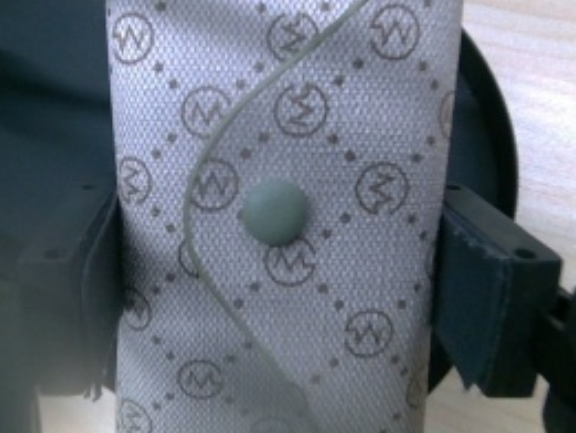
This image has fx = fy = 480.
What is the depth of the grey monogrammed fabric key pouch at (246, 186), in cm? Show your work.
True size ≈ 5.2 cm
Endpoints: (118, 188), (442, 183)
Apparent size = √((442 - 118)² + (188 - 183)²) = 324 px
Depth = focal length × true size / apparent size = 480 × 5.2 / 324 = 7.7 cm
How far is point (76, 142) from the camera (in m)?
0.205
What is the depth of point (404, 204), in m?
0.074
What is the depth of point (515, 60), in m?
0.141
